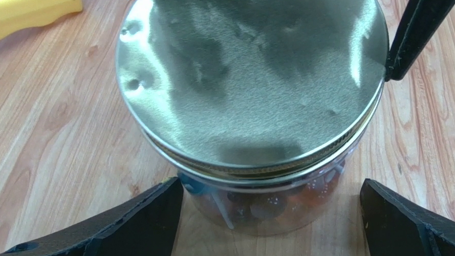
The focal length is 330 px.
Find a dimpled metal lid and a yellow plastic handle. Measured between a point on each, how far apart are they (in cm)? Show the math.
Dimpled metal lid: at (253, 43), depth ≈ 9.7 cm
Yellow plastic handle: at (2, 7), depth ≈ 18.7 cm
Gap across the image ≈ 15.6 cm
Depth gap = 18.7 − 9.7 = 9.0 cm
Distance = √(gap across the image² + depth gap²) = √(15.6² + 9.0²) = 18.0 cm
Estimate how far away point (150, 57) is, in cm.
9.7
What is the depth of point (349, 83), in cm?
9.3
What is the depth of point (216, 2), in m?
0.102
